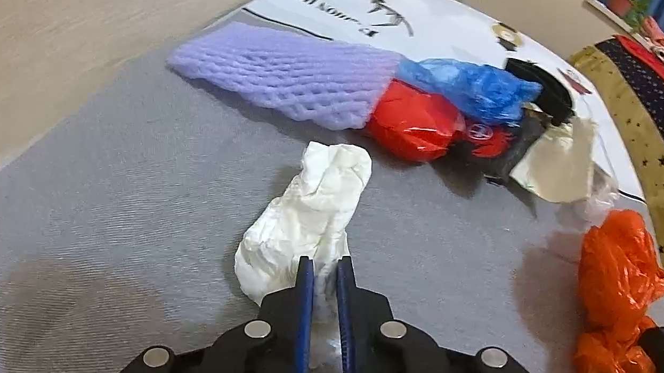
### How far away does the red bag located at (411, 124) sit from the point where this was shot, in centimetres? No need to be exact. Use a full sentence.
The camera is separated from the red bag located at (411, 124) by 18 centimetres.

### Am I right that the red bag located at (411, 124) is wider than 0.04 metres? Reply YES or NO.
YES

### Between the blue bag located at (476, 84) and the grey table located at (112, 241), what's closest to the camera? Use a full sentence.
Of the grey table located at (112, 241) and the blue bag located at (476, 84), the one nearer the lens is the grey table.

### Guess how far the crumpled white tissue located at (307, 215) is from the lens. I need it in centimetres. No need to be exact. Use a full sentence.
Looking through the camera, the crumpled white tissue located at (307, 215) is about 14 centimetres away.

